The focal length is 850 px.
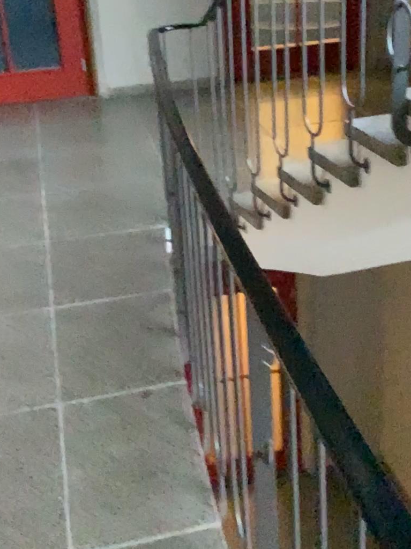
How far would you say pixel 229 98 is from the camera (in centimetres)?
362

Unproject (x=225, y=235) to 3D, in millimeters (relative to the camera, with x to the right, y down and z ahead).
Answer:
(49, -94, 2043)

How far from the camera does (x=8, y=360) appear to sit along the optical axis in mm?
3063

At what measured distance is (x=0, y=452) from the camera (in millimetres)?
2576

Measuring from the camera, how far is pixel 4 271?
3730 millimetres

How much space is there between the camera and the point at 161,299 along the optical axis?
3442mm

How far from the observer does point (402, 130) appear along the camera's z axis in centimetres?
236

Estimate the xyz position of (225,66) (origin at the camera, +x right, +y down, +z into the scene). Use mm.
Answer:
(84, -862, 3495)

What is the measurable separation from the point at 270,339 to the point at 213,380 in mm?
803

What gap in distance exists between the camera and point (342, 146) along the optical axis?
2.81 meters

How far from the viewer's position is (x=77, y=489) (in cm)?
241

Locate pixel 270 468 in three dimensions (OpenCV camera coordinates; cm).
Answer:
(12, 37, 166)

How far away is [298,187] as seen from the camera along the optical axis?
3.24m
